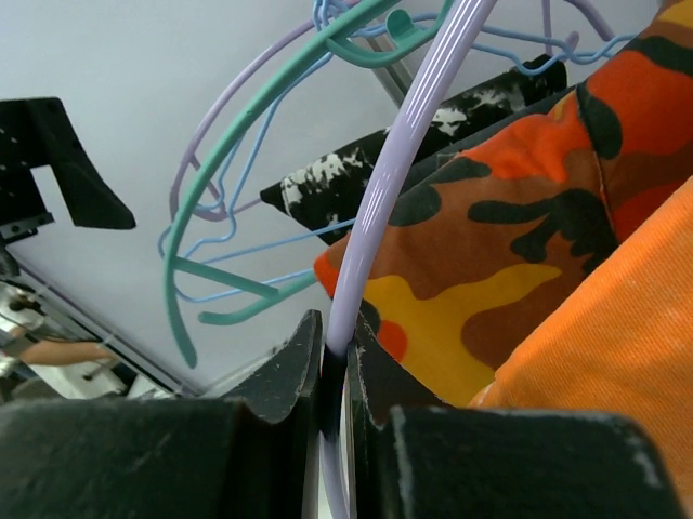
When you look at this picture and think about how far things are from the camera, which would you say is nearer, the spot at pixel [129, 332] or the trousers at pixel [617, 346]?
the trousers at pixel [617, 346]
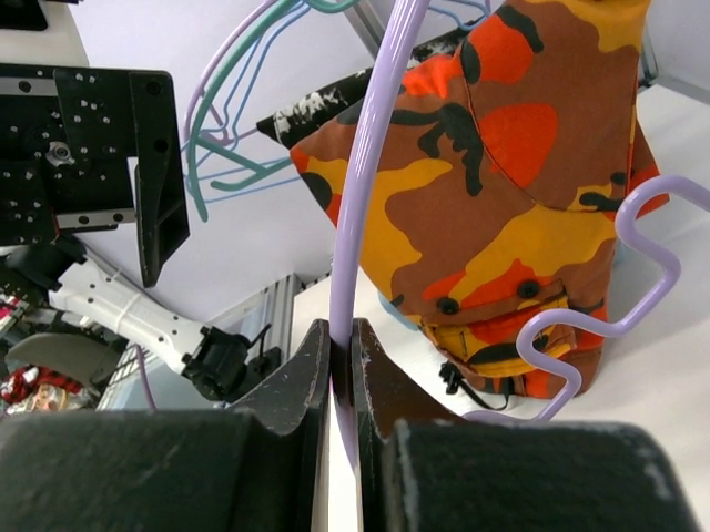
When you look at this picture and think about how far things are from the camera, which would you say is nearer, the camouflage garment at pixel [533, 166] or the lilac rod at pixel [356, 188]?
the lilac rod
